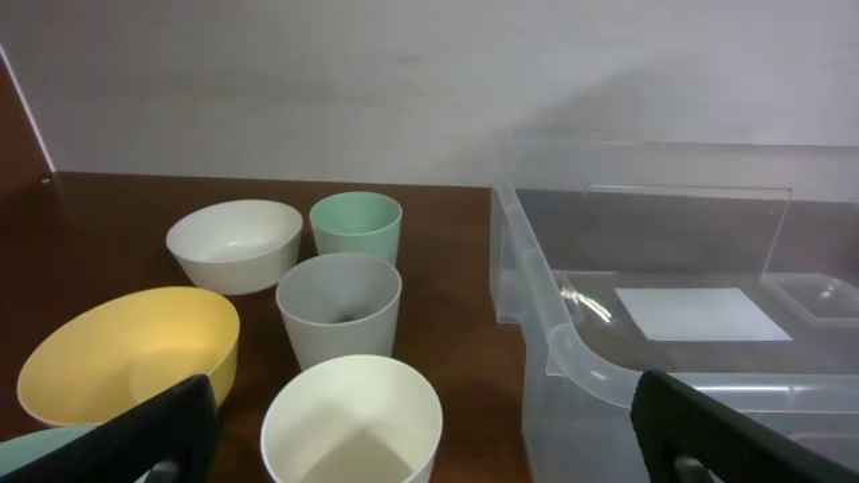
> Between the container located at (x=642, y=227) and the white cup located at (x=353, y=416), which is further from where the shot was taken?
The container is the more distant one.
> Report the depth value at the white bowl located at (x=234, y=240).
It's roughly 45.1 cm from the lens.
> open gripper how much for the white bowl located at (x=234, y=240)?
It measures about 11.1 cm.
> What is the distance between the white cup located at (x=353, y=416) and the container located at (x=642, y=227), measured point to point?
Somewhere around 32.3 cm.
